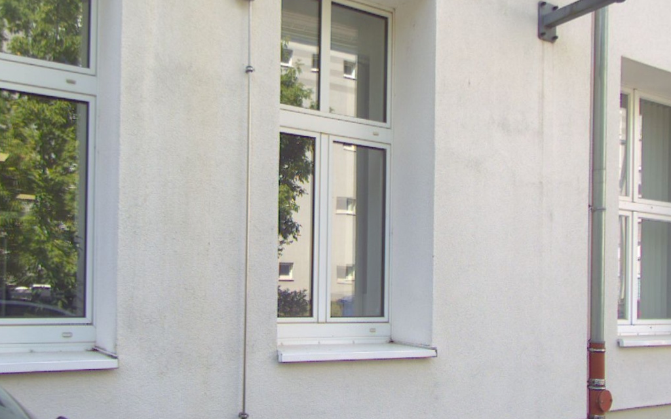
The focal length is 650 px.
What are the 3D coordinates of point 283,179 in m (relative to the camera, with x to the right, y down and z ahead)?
(-0.59, -0.32, 7.22)

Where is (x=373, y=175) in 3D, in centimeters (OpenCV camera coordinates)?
(25, -22, 465)

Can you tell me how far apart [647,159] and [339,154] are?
394 cm

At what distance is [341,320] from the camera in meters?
4.30

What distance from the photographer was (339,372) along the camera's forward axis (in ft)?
12.2

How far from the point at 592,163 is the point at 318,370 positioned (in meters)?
2.95

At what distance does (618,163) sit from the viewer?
256 inches

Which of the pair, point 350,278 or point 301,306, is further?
point 350,278

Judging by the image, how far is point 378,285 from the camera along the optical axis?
4.49 m

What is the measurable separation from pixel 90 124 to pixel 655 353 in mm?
5085

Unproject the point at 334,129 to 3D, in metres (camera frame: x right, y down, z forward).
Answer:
(-0.02, -0.50, 4.35)

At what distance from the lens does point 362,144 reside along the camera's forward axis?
471cm

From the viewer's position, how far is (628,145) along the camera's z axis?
6623mm

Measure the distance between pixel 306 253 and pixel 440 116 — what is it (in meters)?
1.22

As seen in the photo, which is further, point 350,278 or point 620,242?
point 620,242

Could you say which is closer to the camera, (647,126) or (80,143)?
(80,143)

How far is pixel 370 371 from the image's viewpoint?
3.86 meters

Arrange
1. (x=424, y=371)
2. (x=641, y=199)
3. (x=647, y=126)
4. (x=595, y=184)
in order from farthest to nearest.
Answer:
(x=647, y=126) > (x=641, y=199) > (x=595, y=184) > (x=424, y=371)

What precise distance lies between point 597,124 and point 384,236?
7.32 ft

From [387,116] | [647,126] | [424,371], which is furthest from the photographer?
[647,126]

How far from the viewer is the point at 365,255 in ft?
16.1

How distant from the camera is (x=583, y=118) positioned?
5436mm

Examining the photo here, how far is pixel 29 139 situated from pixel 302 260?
16.7 ft
